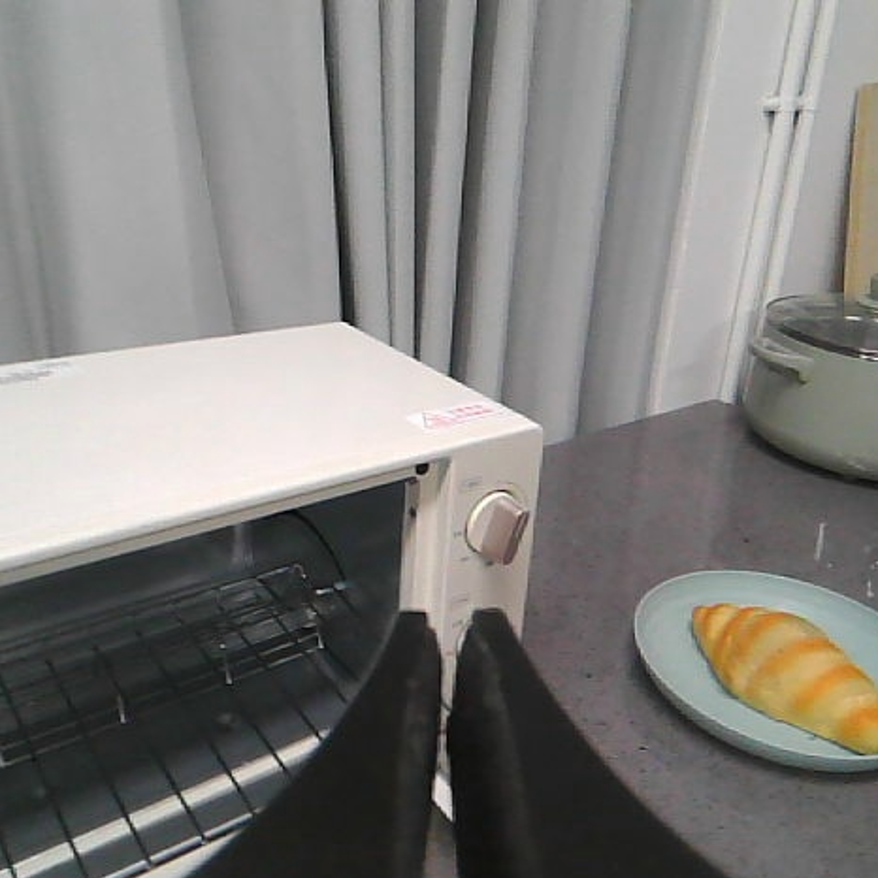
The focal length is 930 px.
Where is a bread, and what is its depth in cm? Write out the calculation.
Position in the image: (773, 658)
Edges: (779, 718), (822, 632)
Apparent size = sqrt((822 - 779)**2 + (718 - 632)**2) = 96 px
Actual size ~ 6.0 cm
Depth = focal length * actual size / apparent size = 930 * 6.0 / 96 = 58.1 cm
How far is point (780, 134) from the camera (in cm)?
102.2
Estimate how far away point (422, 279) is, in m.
0.839
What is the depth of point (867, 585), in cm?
74.3
